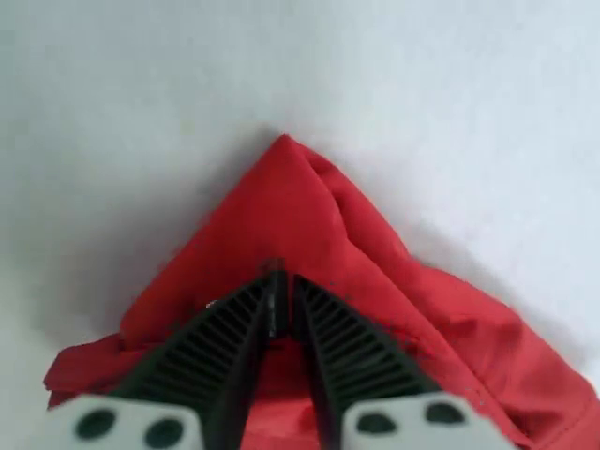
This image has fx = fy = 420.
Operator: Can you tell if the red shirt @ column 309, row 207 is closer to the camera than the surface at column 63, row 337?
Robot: Yes
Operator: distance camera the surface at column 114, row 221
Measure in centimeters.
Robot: About 15.2 centimeters.
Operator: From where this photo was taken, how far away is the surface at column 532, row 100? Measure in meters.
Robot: It's about 0.134 meters away.
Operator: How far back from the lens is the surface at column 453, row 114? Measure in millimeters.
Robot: The depth is 136 millimeters.
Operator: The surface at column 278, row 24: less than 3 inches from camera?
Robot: No
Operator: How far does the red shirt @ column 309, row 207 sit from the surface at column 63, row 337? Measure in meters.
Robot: I get 0.121 meters.
